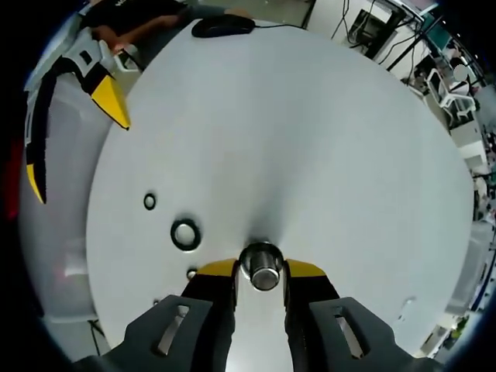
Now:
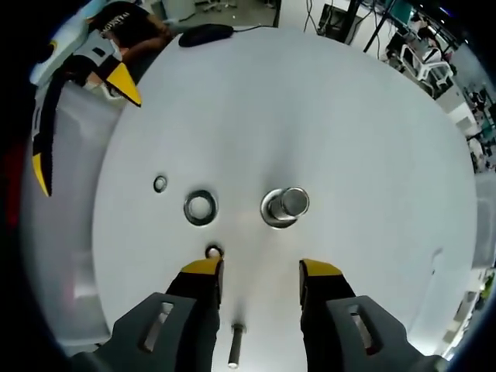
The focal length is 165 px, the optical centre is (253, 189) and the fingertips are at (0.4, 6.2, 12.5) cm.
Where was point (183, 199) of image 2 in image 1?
[170, 223]
